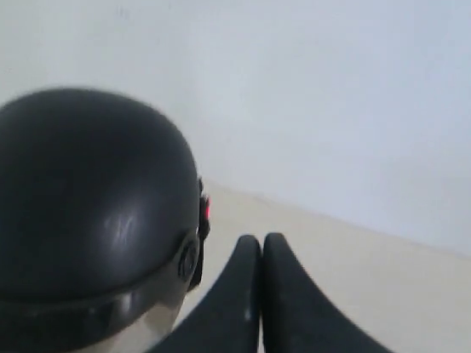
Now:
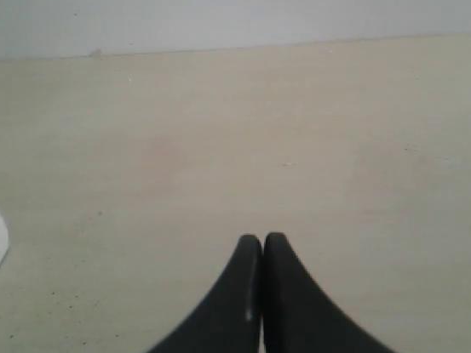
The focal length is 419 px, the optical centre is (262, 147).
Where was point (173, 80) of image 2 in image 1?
[306, 241]
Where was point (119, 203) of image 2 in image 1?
out of view
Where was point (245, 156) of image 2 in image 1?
hidden
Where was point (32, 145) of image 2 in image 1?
[203, 277]
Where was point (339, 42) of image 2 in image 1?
[450, 245]
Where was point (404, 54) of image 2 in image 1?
out of view
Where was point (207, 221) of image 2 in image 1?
out of view
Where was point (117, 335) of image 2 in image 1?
out of view
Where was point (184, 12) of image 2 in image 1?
[329, 187]
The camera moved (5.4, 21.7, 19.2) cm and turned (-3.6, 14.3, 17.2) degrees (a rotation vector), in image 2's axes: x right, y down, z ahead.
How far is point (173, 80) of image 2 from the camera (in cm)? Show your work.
In image 1: (306, 241)
Lens distortion: small
Without the rotation = (306, 241) rotated by (3.6, -14.3, -17.2) degrees = (224, 212)
Shift in y = 212 - 80 = 132 px
Pixels from centre = 212 - 147 = 65 px
Depth = (focal length * move down - pixels from centre * move ahead) / shift = (419 * 21.7 - 65 * 19.2) / 132 = (9092.3 - 1248) / 132 = 7844.3 / 132 = 59.4 cm
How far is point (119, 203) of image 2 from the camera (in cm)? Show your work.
In image 1: out of view, so can't triangulate
Estimated depth ~ 38.9 cm
